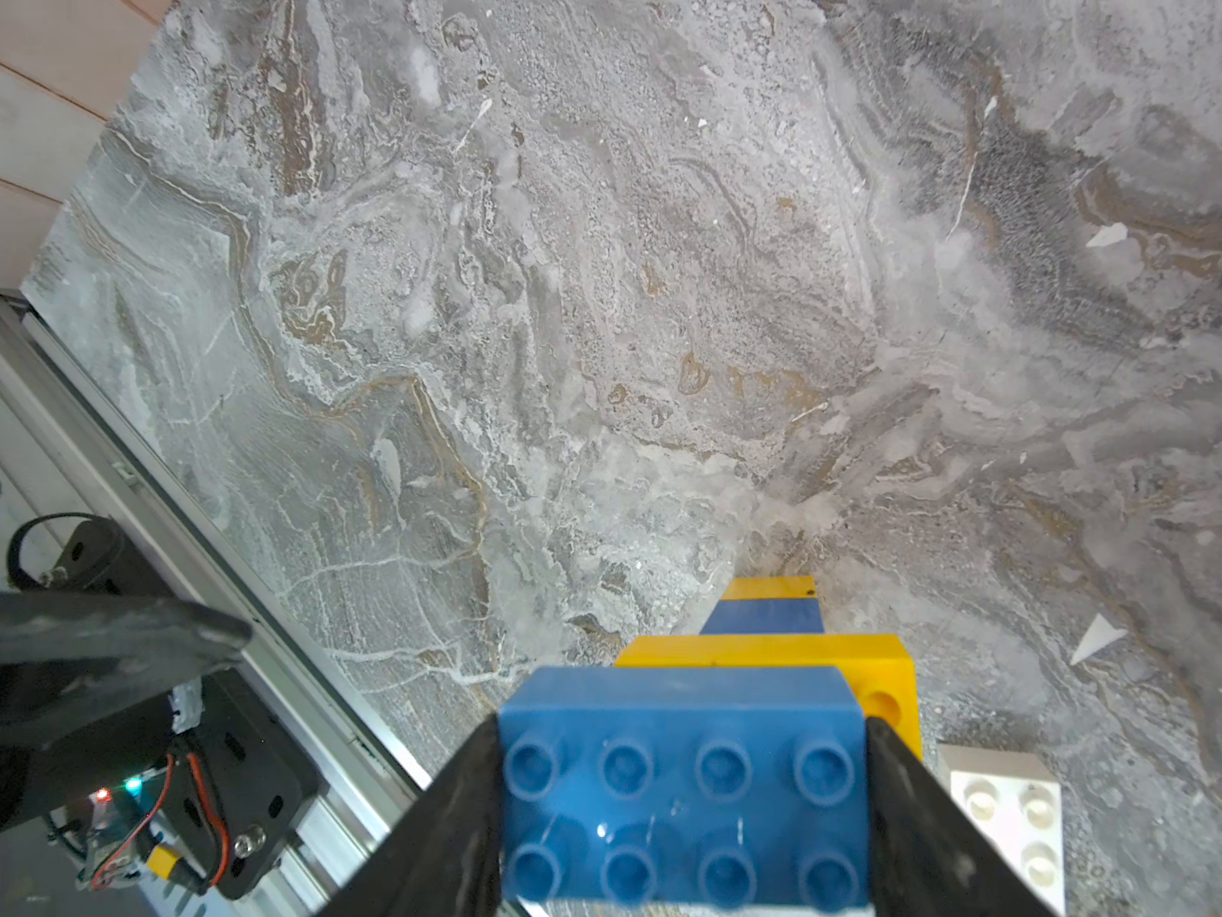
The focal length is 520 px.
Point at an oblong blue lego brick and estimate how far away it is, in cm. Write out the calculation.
Position in the image: (707, 796)
Endpoints: (511, 788), (866, 788)
Span in the image = 866 - 511 = 355 px
True span ≈ 5.6 cm
Depth = focal length * true span / span in the image = 520 * 5.6 / 355 = 8.2 cm
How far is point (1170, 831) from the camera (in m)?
0.17
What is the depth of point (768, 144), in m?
0.21
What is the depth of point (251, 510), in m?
0.27
